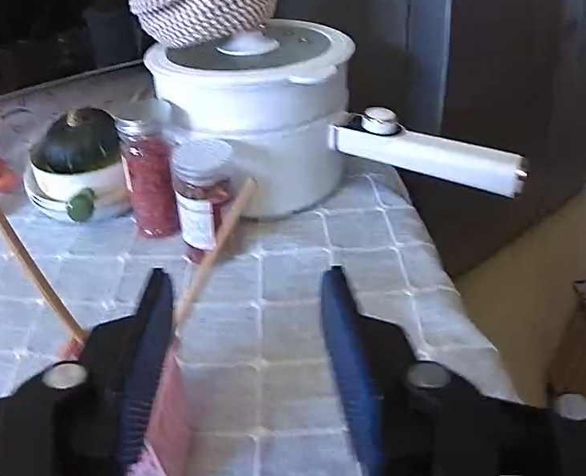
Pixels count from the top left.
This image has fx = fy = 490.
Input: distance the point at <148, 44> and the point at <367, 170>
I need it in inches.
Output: The distance is about 15 inches.
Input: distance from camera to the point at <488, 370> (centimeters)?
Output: The point at <488, 370> sits about 39 centimeters away.
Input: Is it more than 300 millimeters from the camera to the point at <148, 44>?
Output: Yes.
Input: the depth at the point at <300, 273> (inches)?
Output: Maybe 19 inches.
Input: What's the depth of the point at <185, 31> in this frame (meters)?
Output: It's 0.47 meters away.
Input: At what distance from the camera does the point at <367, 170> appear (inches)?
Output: About 25 inches from the camera.
